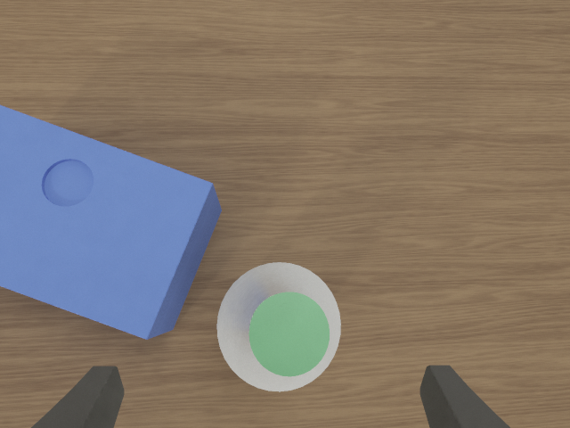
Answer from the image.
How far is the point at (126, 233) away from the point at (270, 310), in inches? 5.1 inches.
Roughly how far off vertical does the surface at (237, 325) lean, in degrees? 28 degrees.
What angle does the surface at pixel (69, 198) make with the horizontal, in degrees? 0 degrees.
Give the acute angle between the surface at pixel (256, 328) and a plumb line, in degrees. 90 degrees.
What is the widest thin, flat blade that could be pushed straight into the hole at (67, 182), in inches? 1.2 inches.
